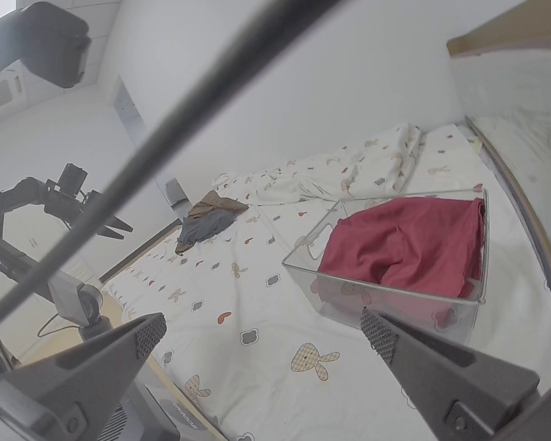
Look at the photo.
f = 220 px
Between the spot at pixel (334,220) and the spot at pixel (320,229), how far is it (centimetres)? Number only.
5.3
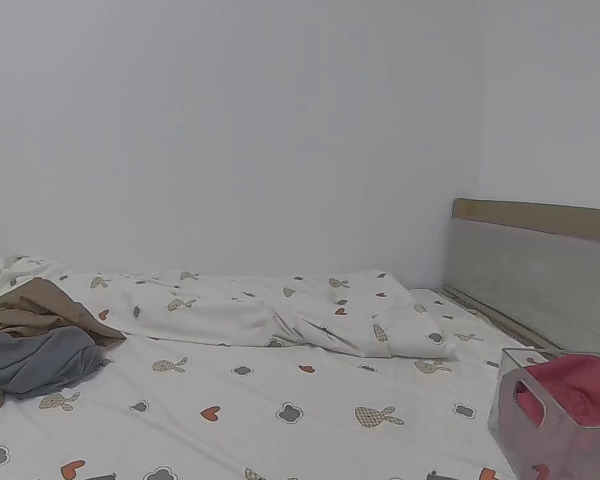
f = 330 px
Between the spot at pixel (122,475) and the spot at pixel (426,91), how far is it (centimetres)? Number only.
164.9
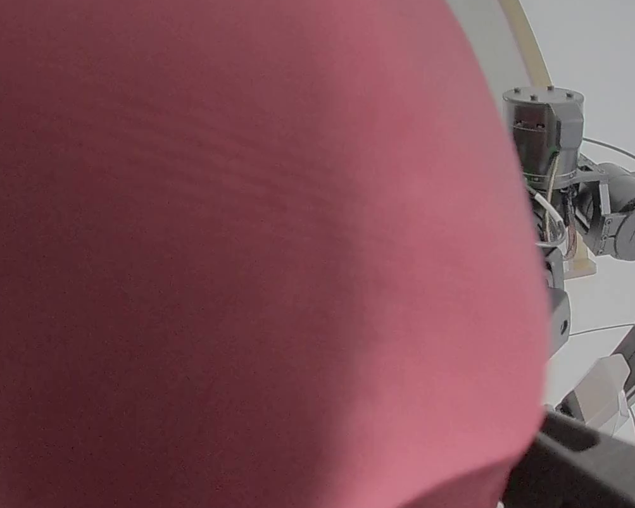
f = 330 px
Between the spot at pixel (511,107) and the spot at pixel (556,138), how far is it (centimetres)? Number only.
3.4
